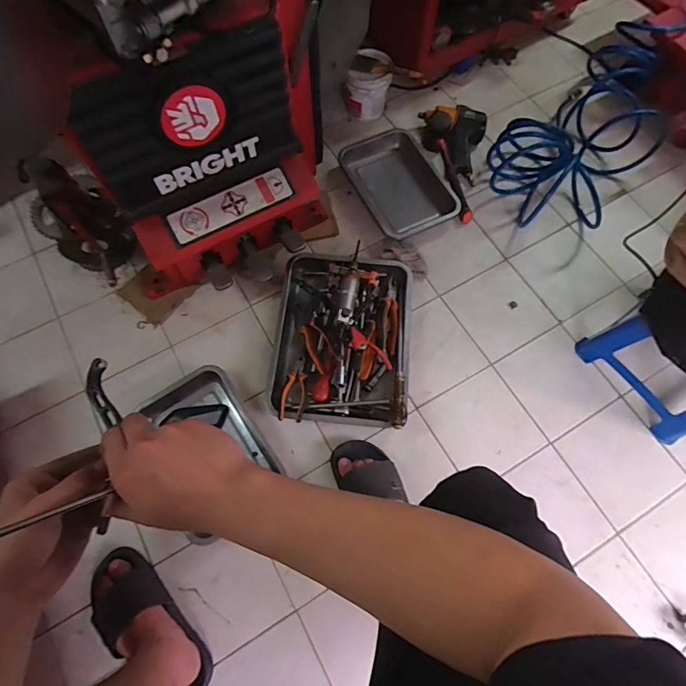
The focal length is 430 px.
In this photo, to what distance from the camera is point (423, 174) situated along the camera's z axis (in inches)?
44.84

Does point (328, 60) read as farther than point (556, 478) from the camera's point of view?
Yes

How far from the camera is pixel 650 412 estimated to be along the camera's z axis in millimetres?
935

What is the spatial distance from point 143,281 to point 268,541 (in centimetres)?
87.6

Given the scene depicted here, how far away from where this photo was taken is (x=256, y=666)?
0.776 metres

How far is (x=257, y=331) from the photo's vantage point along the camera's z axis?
1.000m

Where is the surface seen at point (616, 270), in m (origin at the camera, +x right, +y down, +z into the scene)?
(0.677, -0.179, 1.071)

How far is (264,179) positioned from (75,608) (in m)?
0.873

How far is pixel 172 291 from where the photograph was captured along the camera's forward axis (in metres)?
1.032

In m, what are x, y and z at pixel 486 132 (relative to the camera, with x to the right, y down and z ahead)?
(0.409, -0.603, 1.234)

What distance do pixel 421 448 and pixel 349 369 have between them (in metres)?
0.224

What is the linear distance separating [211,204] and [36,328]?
1.865ft

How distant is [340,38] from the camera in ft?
3.157

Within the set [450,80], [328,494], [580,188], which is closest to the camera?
[328,494]

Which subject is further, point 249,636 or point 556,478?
point 556,478

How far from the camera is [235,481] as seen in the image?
0.333m

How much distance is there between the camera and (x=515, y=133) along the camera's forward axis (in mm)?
1134

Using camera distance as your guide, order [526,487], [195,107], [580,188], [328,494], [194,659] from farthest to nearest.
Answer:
[580,188]
[526,487]
[194,659]
[195,107]
[328,494]

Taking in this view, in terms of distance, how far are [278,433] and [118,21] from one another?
696mm

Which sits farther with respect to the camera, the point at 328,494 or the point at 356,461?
the point at 356,461

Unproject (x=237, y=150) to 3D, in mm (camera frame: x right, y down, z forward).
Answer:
(-184, -335, 749)

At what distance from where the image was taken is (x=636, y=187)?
118.0 cm

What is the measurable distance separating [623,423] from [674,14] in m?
1.133
